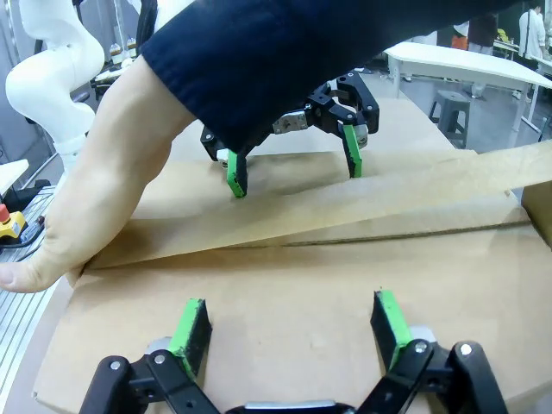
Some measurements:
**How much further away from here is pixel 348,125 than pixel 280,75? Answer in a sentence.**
Pixel 348,125 is more remote from the camera than pixel 280,75 by 8.3 cm.

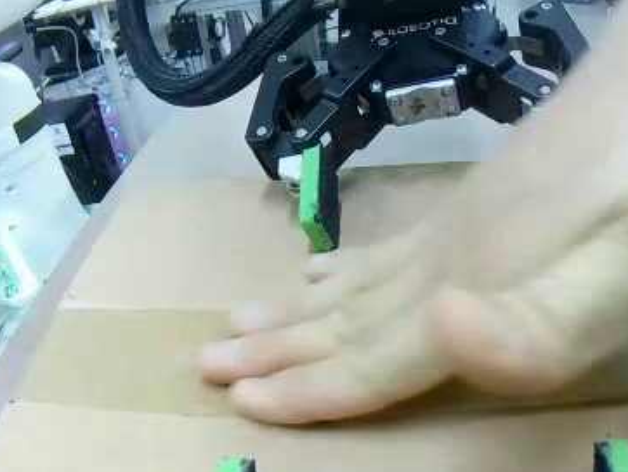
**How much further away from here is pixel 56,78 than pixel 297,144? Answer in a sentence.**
Pixel 56,78 is more remote from the camera than pixel 297,144 by 303.0 cm.

